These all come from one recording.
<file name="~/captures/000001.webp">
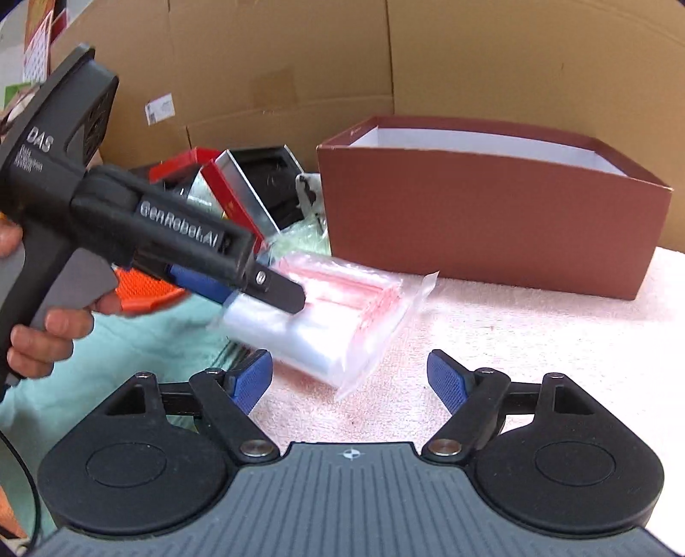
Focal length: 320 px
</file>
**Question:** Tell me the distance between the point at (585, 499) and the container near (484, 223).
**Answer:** Around 21.0 centimetres

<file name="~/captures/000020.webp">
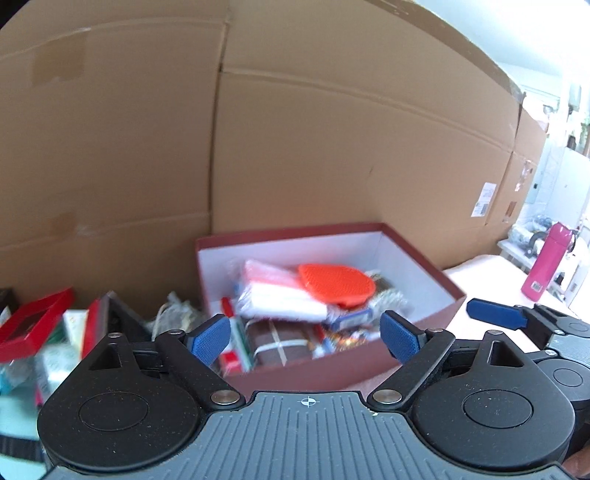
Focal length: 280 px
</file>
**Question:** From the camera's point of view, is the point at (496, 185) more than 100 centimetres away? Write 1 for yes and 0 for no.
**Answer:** 0

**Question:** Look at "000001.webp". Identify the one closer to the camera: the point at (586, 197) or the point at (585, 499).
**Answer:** The point at (585, 499)

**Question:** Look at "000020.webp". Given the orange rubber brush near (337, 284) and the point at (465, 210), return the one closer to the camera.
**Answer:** The orange rubber brush near (337, 284)

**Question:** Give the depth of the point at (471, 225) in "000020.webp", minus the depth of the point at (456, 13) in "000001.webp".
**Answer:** 31.2 centimetres

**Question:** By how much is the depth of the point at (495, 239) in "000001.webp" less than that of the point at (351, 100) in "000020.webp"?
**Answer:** 5.9 centimetres

